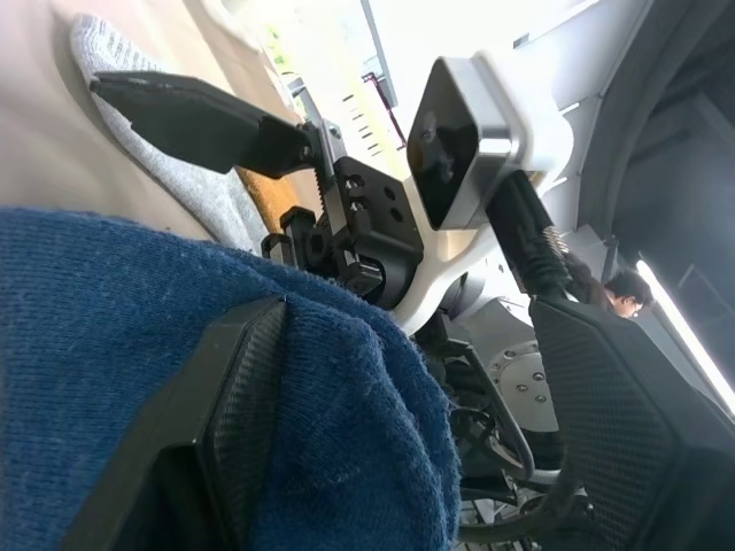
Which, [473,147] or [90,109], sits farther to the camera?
[90,109]

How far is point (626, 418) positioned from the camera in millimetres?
67

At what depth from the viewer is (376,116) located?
15.60 inches

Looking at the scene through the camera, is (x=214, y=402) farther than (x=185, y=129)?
No

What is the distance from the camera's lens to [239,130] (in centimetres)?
15.5

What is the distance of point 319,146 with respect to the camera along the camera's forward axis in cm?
16.6

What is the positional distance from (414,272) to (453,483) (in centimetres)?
7.9

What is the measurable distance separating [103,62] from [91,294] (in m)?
0.140

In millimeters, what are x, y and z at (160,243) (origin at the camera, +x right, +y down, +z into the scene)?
(-45, -8, 98)

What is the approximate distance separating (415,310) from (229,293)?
0.241 ft

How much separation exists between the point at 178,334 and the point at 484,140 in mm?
83

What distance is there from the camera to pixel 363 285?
0.146 m

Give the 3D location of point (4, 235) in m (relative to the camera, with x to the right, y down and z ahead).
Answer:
(-0.074, -0.009, 0.090)

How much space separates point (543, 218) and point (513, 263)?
0.013 meters

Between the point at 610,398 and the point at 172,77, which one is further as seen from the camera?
the point at 172,77

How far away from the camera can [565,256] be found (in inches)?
4.63

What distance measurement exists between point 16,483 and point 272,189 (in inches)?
9.27

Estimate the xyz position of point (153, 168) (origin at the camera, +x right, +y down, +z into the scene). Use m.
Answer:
(-0.091, -0.047, 0.189)

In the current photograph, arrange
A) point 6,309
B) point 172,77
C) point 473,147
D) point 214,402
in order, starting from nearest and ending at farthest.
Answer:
point 214,402
point 6,309
point 473,147
point 172,77

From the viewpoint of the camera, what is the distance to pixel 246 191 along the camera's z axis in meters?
0.262

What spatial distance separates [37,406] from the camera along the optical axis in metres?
0.084

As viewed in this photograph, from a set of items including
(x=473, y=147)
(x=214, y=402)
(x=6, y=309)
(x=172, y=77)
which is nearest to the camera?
(x=214, y=402)

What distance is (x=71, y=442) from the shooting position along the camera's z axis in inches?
3.30
